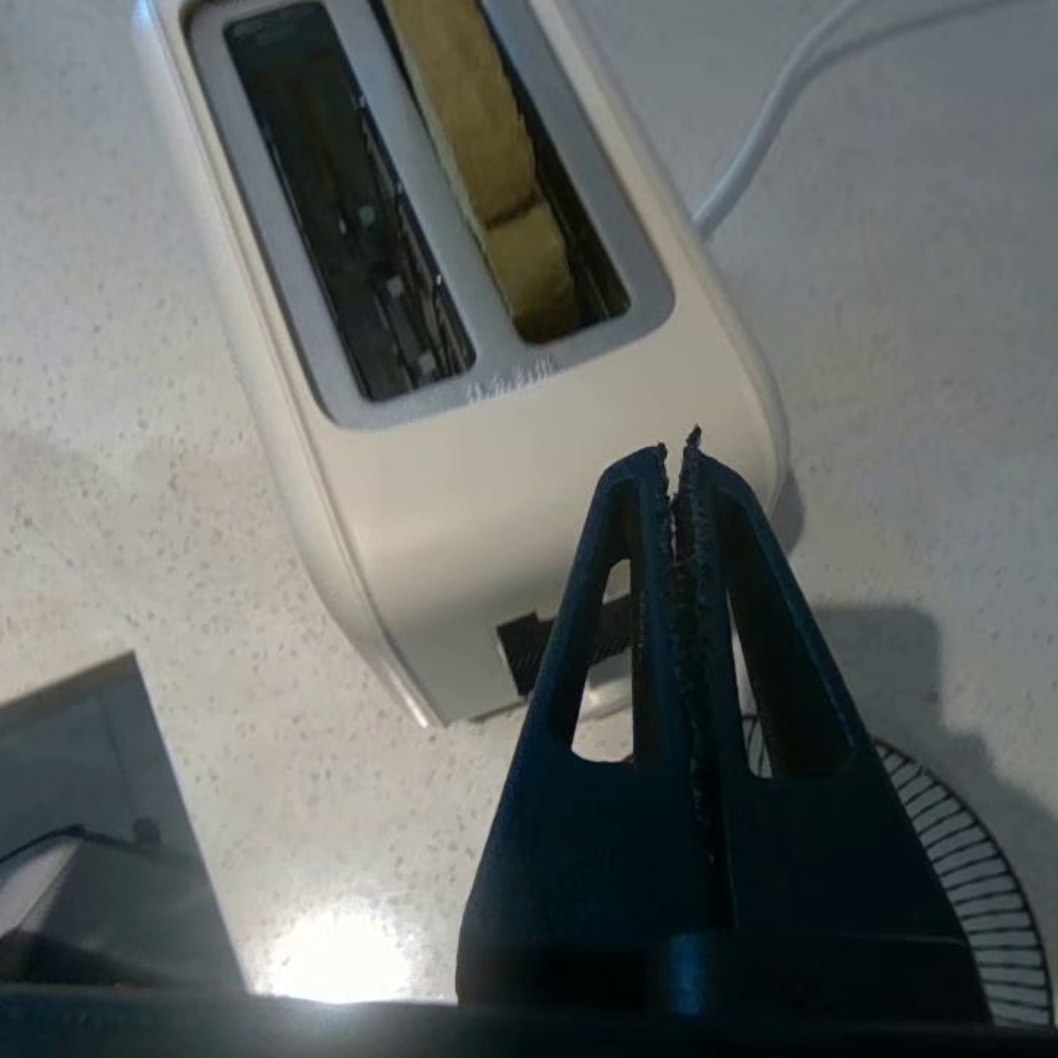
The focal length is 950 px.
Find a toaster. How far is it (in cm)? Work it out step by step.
Location: (456, 487)
Endpoints: (245, 382), (690, 227)
Size in the image = √((690 − 245)² + (382 − 227)²) = 471 px
Physical size ≈ 12.0 cm
Depth = focal length × physical size / size in the image = 950 × 12.0 / 471 = 24.2 cm
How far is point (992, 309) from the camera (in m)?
0.44
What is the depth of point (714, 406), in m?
0.23
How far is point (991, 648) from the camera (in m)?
0.39
